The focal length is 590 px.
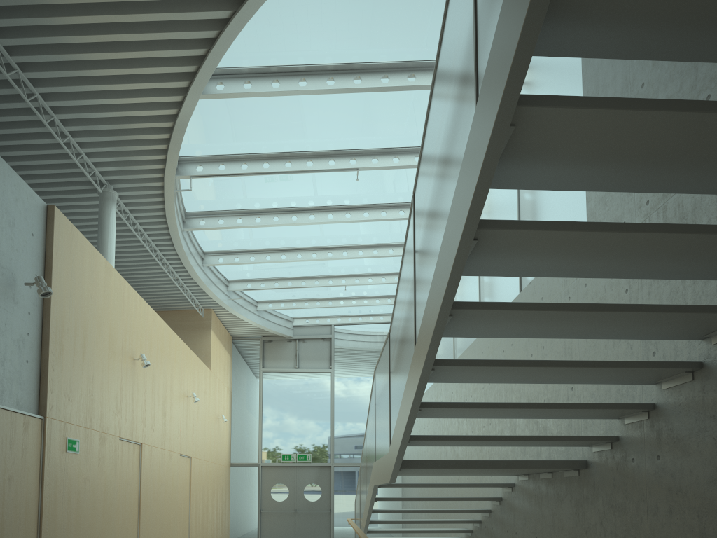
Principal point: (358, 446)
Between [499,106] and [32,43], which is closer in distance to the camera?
[499,106]

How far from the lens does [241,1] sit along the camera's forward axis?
497 centimetres

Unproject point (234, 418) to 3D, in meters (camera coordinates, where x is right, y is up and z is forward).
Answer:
(-3.42, 0.79, 16.38)

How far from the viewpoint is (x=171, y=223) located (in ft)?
29.0

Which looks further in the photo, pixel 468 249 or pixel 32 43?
pixel 32 43

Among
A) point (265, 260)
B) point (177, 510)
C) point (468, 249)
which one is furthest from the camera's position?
point (265, 260)

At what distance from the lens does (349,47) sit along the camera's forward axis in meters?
6.19

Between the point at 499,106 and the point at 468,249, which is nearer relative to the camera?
the point at 499,106

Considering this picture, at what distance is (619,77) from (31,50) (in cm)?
496

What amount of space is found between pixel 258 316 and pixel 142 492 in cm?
760

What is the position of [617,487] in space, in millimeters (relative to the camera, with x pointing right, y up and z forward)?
(1836, -284, 4222)

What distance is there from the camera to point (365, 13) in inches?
226

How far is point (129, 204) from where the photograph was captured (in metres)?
8.31

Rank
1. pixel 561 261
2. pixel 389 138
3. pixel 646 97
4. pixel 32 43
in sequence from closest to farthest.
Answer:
1. pixel 561 261
2. pixel 646 97
3. pixel 32 43
4. pixel 389 138

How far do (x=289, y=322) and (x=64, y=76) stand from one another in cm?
1096

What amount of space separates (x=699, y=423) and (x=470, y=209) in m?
2.05

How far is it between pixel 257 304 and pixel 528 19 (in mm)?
13952

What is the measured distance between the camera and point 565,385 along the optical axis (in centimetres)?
515

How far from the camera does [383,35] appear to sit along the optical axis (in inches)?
238

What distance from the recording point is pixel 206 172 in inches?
320

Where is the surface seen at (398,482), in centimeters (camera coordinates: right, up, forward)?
(110, -97, 1648)

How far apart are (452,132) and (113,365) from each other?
597 cm

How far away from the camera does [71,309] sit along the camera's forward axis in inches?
241
